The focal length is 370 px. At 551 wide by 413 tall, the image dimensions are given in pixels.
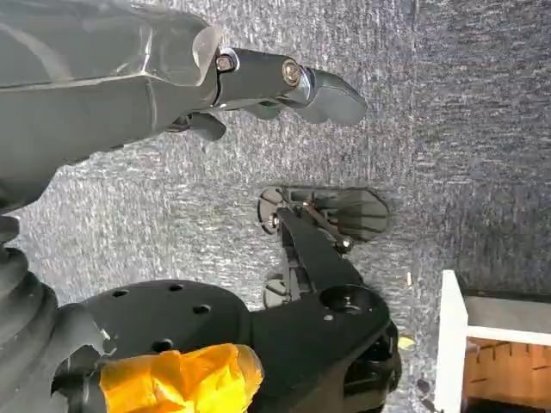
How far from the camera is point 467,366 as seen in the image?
0.73 meters

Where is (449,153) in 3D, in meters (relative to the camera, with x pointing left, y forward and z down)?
(-0.320, 0.677, -0.098)

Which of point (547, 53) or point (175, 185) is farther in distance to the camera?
point (175, 185)

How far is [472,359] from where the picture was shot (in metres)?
0.72

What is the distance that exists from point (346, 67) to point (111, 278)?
0.85 metres

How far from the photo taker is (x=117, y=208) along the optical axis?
984mm

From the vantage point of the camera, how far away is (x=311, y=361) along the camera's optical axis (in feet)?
0.81

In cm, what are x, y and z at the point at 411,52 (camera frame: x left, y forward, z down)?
(-24.4, 65.9, -27.5)

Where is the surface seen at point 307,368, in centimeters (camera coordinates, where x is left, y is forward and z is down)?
(-2.1, 24.0, 10.6)

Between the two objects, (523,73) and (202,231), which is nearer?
(523,73)

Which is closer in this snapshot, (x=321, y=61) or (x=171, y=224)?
(x=321, y=61)

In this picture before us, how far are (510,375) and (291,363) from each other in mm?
668

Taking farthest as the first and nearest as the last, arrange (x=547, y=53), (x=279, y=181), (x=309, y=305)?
(x=279, y=181) > (x=547, y=53) > (x=309, y=305)

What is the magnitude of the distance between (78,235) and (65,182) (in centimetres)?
15.5

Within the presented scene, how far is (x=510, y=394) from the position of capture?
702 millimetres

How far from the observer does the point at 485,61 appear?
622 millimetres

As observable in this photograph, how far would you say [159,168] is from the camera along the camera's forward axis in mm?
907

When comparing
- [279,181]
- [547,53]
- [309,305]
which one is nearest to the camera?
[309,305]

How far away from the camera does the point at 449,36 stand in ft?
2.07

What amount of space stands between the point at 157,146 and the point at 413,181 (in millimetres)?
592

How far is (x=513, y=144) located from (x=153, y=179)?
77.3cm

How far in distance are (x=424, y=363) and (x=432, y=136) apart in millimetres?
485

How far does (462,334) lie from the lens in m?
0.59
